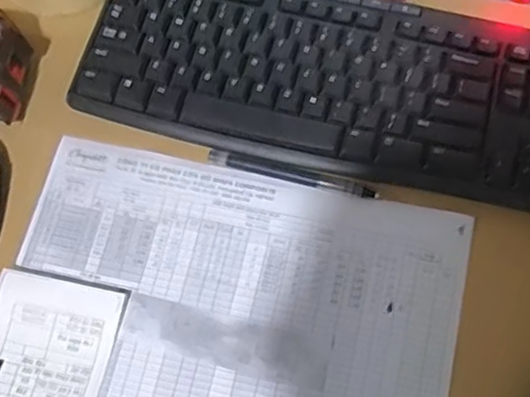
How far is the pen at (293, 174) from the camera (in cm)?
44.5
